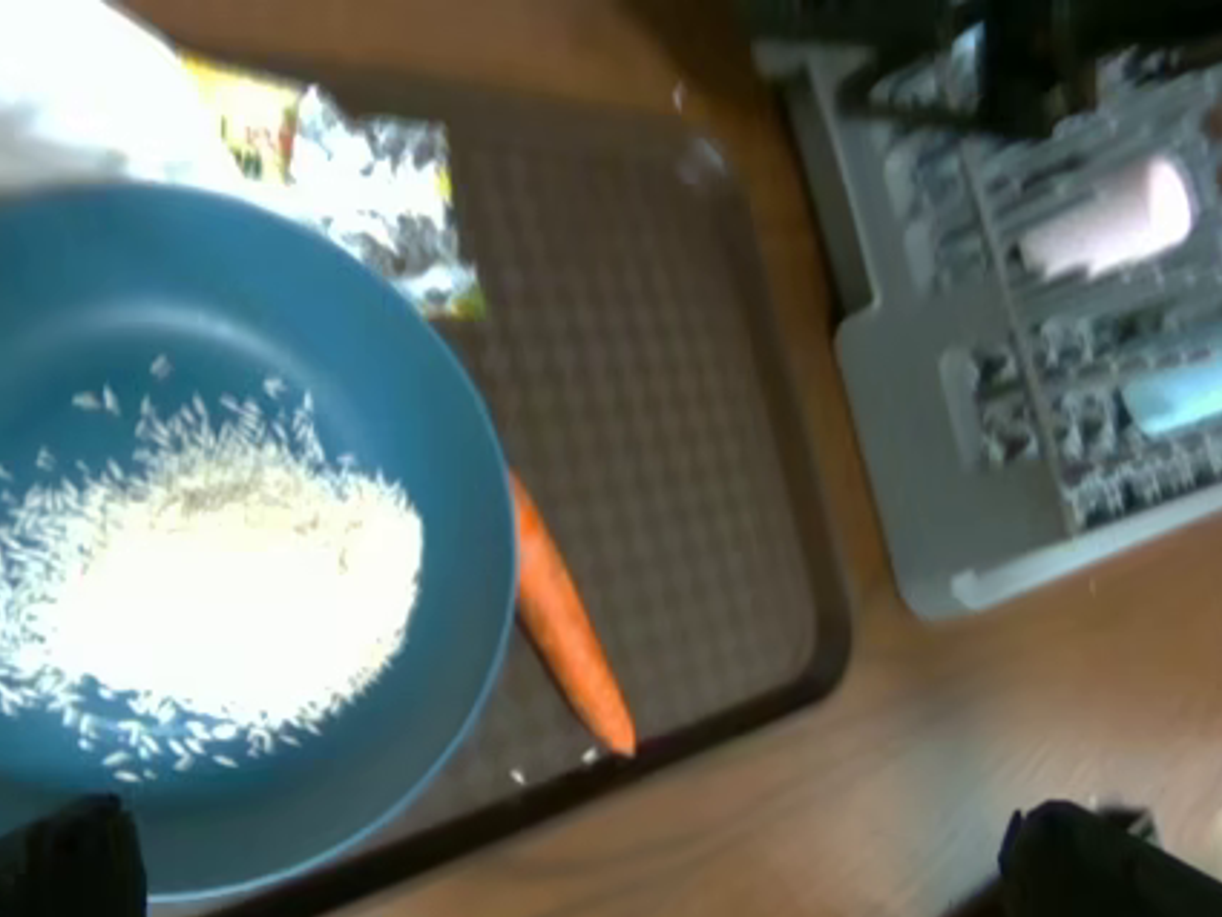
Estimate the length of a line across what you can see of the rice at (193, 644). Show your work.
True span ~ 10.2 cm
Edge pixels: (108, 460), (244, 755)
Span in pixels = sqrt((244 - 108)**2 + (755 - 460)**2) = 325 px
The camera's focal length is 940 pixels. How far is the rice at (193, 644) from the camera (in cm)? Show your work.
Distance = focal length * true span / span in pixels = 940 * 10.2 / 325 = 29.5 cm
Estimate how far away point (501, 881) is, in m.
0.346
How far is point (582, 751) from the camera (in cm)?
37.5
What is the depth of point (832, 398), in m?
0.517
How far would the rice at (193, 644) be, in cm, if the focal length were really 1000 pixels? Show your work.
Distance = focal length * true span / span in pixels = 1000 * 10.2 / 325 = 31.4 cm
